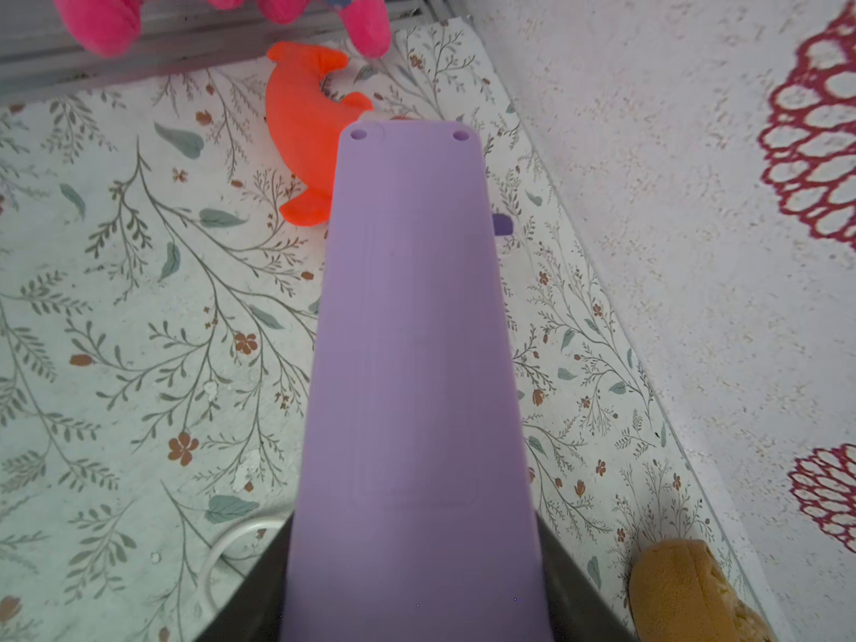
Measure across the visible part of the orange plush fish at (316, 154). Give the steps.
Real size ~ 13.9 cm
Endpoints: (313, 225), (322, 47)
Size in the image = sqrt((322 - 313)**2 + (225 - 47)**2) = 178 px
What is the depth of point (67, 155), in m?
0.232
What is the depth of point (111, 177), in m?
0.240
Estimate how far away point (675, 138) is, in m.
0.343
